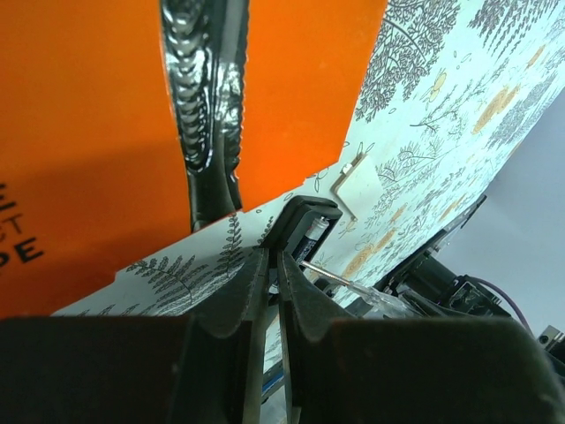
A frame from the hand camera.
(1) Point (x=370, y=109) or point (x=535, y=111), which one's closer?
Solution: point (x=370, y=109)
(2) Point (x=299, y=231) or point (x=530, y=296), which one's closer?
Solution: point (x=299, y=231)
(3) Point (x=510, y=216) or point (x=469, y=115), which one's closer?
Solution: point (x=469, y=115)
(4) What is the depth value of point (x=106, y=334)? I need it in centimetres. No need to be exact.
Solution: 3 cm
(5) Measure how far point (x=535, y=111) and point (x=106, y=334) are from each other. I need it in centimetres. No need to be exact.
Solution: 61 cm
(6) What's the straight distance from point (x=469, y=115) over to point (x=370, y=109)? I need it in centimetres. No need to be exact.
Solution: 15 cm
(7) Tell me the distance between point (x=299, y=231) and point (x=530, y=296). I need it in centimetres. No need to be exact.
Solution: 80 cm
